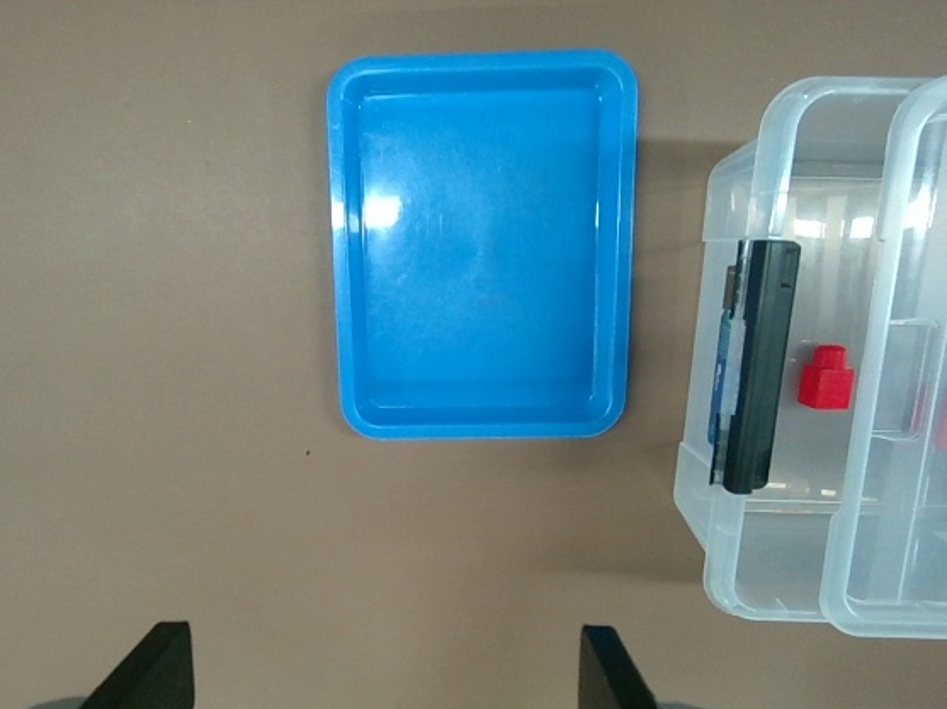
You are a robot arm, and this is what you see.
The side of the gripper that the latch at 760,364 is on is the right.
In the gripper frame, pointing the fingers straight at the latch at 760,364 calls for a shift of 24.2 centimetres to the right and 7.2 centimetres up.
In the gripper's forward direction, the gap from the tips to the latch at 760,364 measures 29.9 centimetres.
